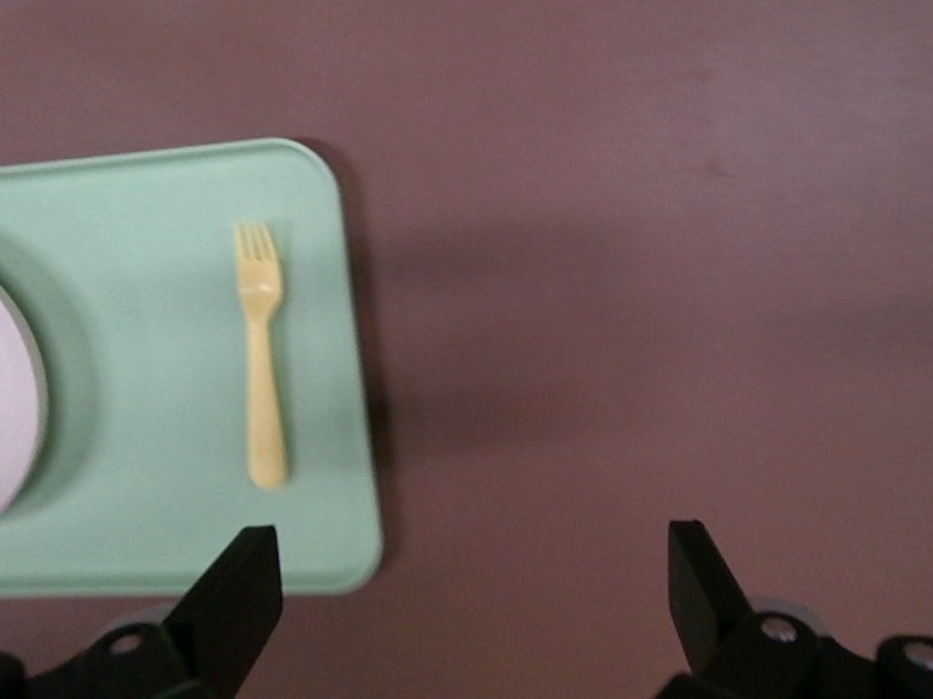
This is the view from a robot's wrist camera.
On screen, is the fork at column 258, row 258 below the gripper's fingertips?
No.

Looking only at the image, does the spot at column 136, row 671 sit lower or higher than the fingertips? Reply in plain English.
The spot at column 136, row 671 is lower in the image.

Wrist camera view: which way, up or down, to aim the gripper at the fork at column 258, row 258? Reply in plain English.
Nudge it up.

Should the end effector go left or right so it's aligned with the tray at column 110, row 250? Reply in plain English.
Left.

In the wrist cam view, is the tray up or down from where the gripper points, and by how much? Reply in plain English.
Go 5.8 cm up.

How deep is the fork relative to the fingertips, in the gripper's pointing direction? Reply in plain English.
22.3 cm forward.

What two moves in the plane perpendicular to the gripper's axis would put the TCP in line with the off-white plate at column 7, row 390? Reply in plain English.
The gripper should go 30.2 cm left and 2.9 cm down.

